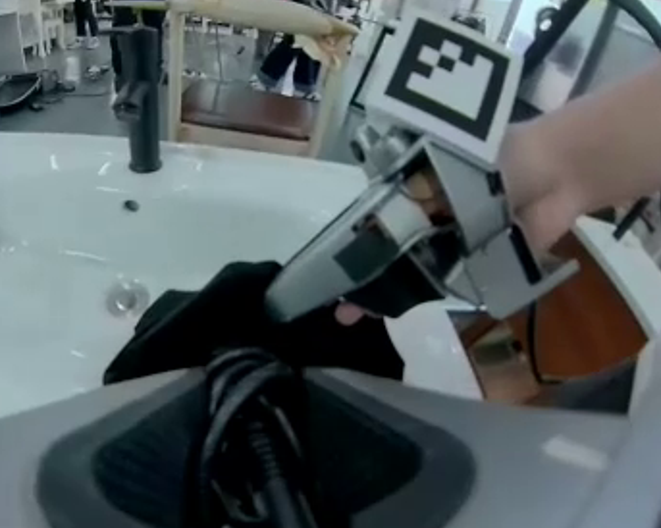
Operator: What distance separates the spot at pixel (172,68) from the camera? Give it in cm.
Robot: The camera is 46.9 centimetres from the spot at pixel (172,68).
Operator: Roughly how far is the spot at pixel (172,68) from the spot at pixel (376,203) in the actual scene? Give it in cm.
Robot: roughly 60.7 centimetres
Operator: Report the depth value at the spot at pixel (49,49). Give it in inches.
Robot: It's 69.4 inches away.
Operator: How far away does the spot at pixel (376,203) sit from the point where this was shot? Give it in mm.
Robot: 148 millimetres.
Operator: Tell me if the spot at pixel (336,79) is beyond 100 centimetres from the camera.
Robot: no
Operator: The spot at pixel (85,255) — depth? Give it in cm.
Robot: Maybe 31.9 centimetres.
